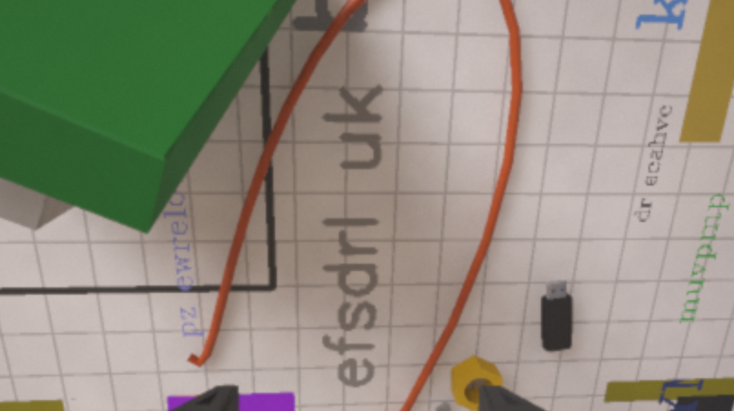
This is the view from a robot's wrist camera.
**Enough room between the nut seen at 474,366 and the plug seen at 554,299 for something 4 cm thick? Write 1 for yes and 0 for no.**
0

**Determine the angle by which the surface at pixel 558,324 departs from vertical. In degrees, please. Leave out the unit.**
88

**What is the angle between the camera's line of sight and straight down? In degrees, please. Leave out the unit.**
17

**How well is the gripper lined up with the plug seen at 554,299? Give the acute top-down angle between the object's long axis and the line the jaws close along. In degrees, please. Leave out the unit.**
82

